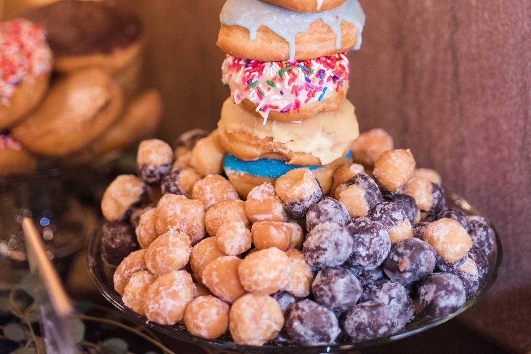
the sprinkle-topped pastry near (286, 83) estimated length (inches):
3.2
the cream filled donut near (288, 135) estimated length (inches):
3.7
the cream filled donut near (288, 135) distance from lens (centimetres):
56.0
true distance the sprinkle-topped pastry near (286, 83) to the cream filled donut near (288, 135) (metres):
0.039
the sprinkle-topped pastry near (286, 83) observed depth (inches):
21.2
